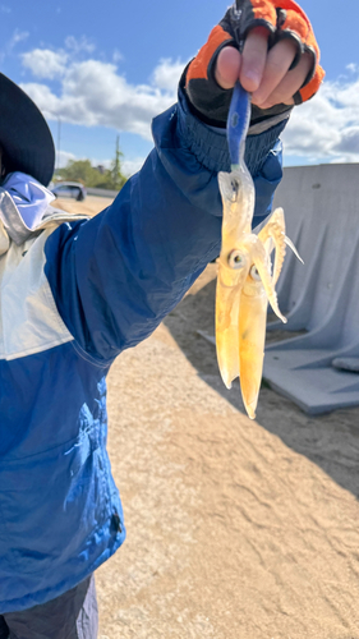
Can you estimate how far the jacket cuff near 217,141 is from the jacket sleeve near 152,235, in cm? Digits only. 12.6
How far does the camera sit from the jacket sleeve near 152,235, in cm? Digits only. 58.5
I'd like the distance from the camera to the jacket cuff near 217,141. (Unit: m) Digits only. 0.516
